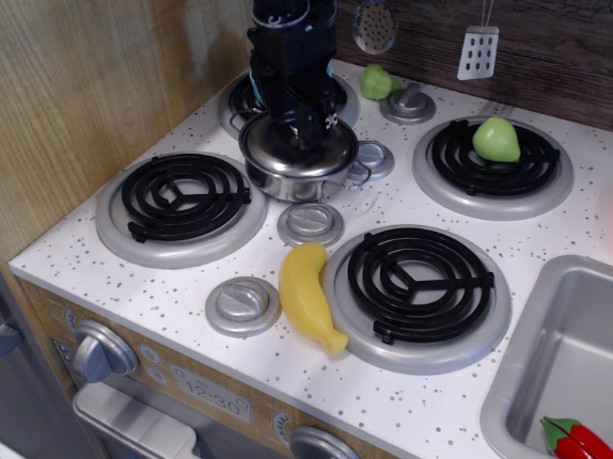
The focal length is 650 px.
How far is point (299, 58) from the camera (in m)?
0.461
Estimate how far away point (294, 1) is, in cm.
42.0
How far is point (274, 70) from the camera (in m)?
0.472
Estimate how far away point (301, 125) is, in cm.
48.4
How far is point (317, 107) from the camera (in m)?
0.471
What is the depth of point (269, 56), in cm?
47.1
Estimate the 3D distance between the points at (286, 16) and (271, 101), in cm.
10.6
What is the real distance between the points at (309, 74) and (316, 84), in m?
0.013
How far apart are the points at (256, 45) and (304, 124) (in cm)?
7.2
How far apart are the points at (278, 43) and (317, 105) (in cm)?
5.1
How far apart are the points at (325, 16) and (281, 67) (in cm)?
4.7
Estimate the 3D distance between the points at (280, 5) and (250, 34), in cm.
7.8
